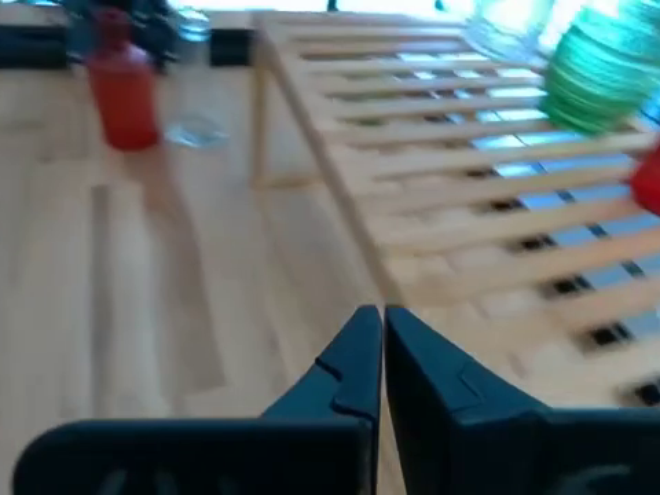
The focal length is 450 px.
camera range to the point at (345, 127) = 26.0 cm
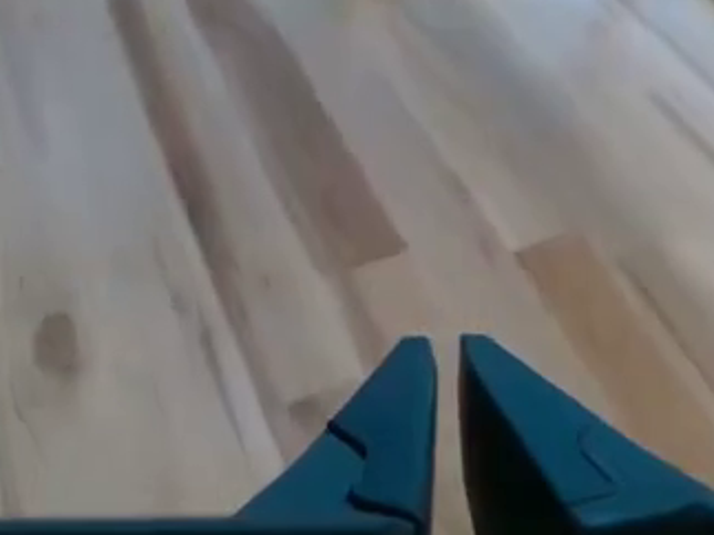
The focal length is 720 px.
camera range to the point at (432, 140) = 37.1 cm
